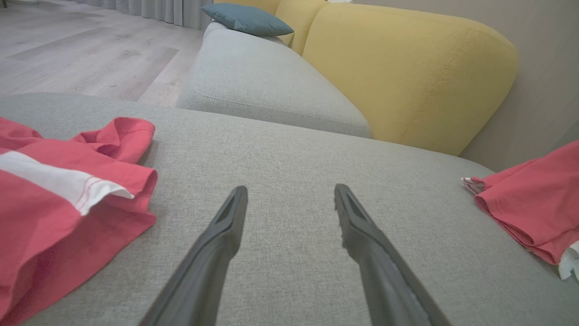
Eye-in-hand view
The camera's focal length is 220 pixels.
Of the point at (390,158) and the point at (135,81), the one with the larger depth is the point at (135,81).
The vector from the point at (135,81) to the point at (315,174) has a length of 55 inches.
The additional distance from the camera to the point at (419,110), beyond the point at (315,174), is 13 inches.
